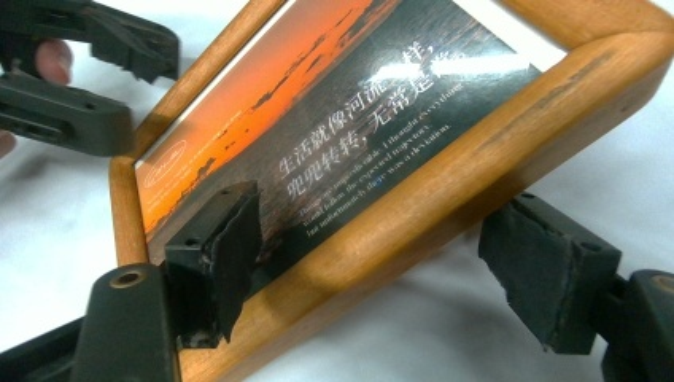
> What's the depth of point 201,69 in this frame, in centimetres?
Maybe 15 cm.
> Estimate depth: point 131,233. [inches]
About 6 in.
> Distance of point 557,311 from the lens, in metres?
I'd estimate 0.07 m.
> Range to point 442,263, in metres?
It's 0.12 m away.
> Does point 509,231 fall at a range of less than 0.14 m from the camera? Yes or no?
Yes
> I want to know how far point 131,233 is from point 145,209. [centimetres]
Just about 1 cm.
